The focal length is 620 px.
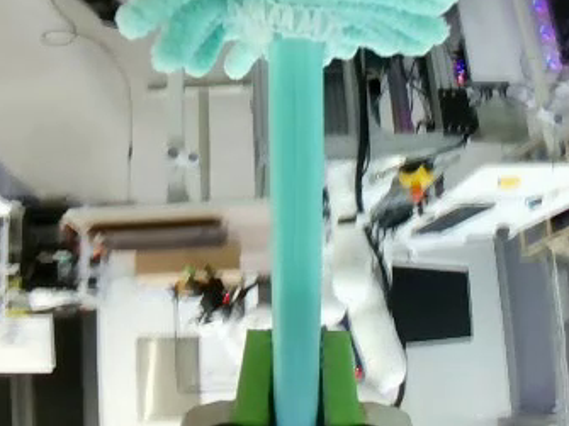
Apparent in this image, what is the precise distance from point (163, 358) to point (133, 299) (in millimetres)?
702

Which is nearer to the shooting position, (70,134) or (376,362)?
(376,362)

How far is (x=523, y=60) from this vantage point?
1.932 meters

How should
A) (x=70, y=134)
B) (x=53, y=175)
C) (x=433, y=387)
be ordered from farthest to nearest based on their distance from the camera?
(x=433, y=387)
(x=53, y=175)
(x=70, y=134)

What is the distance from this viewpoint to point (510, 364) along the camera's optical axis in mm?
6140

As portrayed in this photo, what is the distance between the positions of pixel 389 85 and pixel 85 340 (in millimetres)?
5465

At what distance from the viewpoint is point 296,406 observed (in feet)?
0.390

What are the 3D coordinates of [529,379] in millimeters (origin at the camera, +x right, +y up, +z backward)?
(2472, -1705, -5769)

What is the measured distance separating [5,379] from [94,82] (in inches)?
191.48

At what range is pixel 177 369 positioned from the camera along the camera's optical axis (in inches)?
238.92

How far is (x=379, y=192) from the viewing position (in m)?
1.802

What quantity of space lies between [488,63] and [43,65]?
1904 mm

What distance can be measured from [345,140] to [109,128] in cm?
198.8

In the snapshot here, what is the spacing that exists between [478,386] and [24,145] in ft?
16.256

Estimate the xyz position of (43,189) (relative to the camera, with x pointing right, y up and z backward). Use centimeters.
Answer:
(-179.0, 16.7, -433.6)

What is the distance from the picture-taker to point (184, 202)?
1.619 meters

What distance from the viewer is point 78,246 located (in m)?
5.005

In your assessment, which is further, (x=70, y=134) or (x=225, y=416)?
(x=70, y=134)

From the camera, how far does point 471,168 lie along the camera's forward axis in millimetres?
1783

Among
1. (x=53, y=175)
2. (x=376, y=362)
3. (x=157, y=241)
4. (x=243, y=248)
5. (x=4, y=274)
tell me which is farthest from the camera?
(x=4, y=274)

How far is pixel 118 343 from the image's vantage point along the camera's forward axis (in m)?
6.172

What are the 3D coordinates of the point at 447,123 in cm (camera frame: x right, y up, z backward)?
(49.0, 26.8, -179.2)

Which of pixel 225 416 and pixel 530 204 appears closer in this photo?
pixel 225 416
